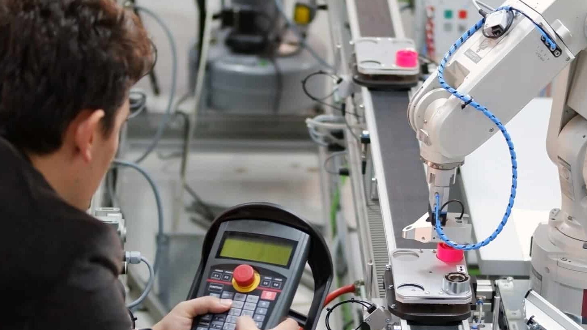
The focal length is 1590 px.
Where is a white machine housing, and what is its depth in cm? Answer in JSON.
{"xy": [577, 128], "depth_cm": 219.1}
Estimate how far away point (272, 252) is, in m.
2.014
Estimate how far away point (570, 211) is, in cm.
225.7
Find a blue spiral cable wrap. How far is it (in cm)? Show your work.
Pixel: (494, 120)
Endpoints: (469, 251), (498, 8)
Span in pixels = √((498 - 469)² + (251 - 8)²) = 245 px
True span ≈ 31.4 cm
Depth = focal length · true span / span in pixels = 1590 · 31.4 / 245 = 203.8 cm
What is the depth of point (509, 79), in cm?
206.1
